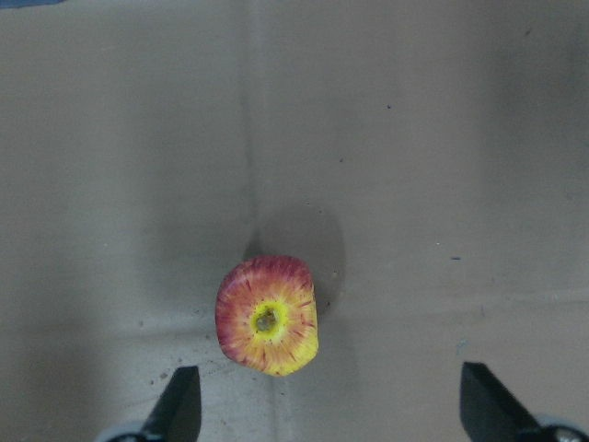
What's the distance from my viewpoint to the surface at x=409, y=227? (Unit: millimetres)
The depth is 290 millimetres.
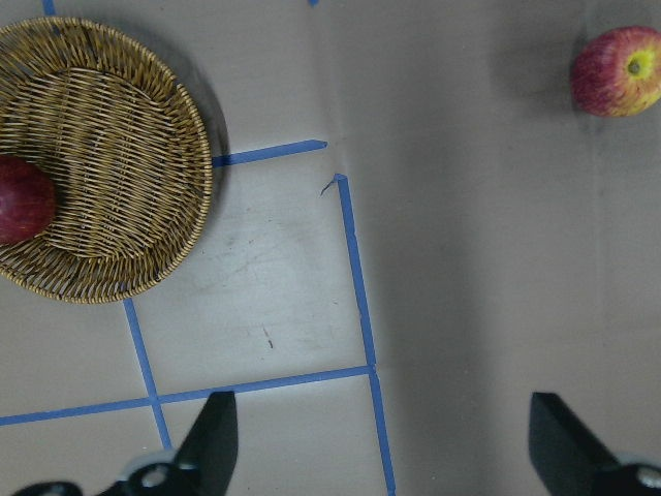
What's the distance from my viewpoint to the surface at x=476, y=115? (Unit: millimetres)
The depth is 439 millimetres.
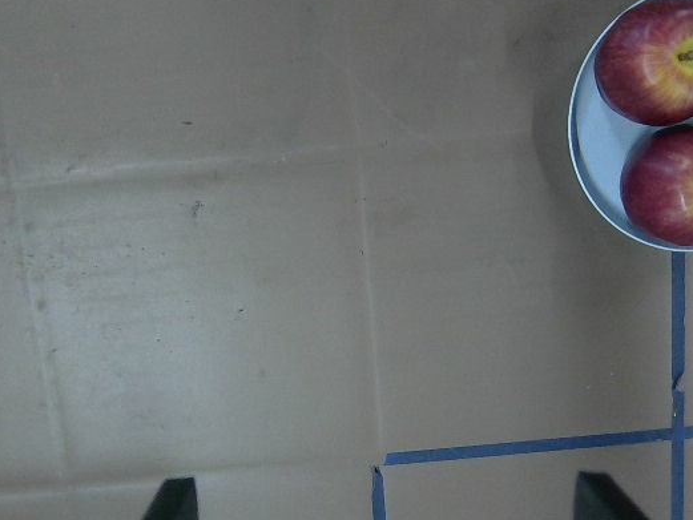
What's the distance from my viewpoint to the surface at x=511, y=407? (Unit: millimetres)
The depth is 471 millimetres.
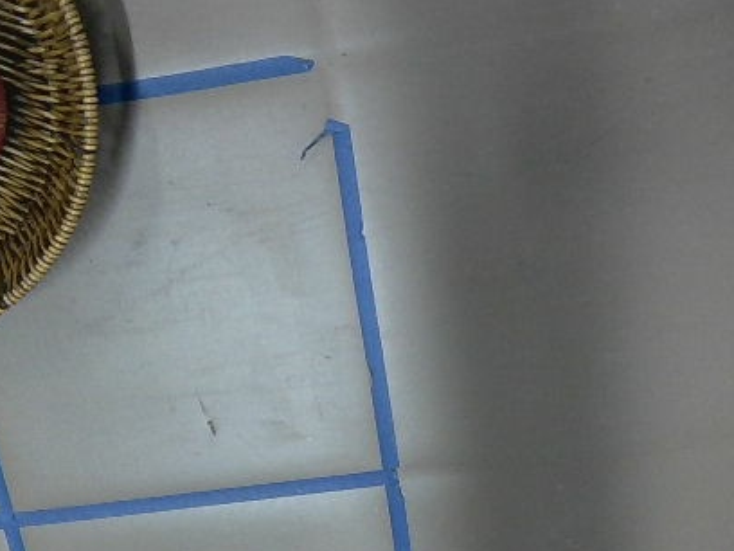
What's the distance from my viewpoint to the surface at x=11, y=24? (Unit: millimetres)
The depth is 428 millimetres.
